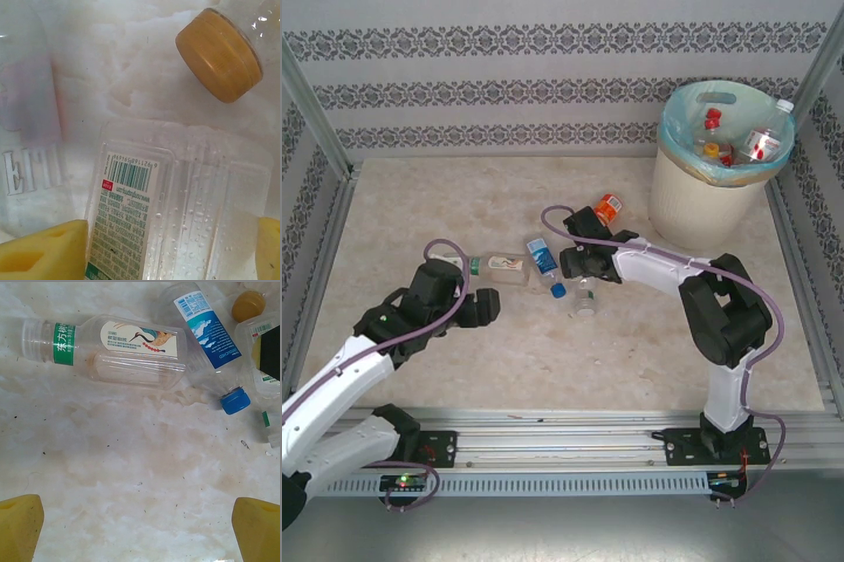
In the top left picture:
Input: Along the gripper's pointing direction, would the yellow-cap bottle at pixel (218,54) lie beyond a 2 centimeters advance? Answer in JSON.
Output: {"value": true}
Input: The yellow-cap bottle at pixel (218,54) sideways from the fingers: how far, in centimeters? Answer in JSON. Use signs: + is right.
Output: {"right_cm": 1.9}
